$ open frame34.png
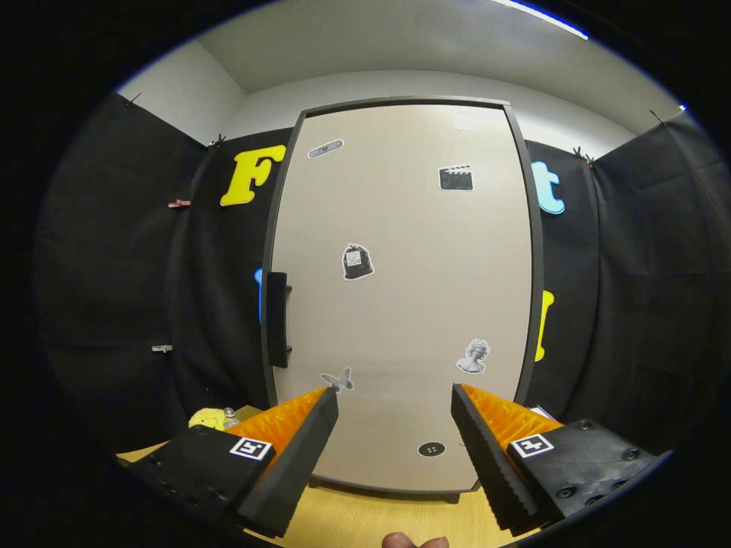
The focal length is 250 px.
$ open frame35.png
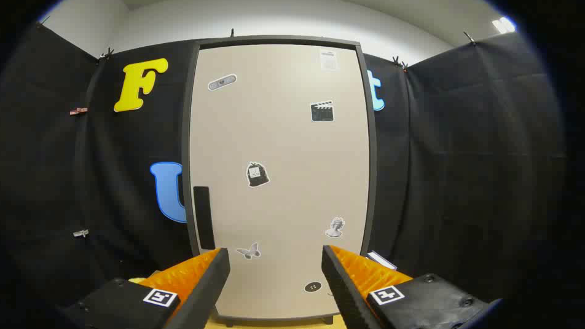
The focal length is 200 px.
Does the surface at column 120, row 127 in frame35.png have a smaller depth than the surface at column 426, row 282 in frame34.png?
No
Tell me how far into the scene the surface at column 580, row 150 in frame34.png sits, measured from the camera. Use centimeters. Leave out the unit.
74.4
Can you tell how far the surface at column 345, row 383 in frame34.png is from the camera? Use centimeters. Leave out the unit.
30.9
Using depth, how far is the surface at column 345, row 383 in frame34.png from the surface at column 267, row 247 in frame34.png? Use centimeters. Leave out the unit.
24.9
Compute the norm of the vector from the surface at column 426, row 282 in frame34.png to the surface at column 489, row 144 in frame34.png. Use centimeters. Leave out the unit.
24.8
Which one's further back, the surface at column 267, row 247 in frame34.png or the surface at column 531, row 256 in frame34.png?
surface at column 267, row 247 in frame34.png
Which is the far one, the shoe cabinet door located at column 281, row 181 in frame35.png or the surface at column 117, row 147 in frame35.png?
surface at column 117, row 147 in frame35.png
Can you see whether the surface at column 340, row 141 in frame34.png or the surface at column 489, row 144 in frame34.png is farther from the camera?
surface at column 340, row 141 in frame34.png
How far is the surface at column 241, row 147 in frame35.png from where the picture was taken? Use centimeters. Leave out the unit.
36.0
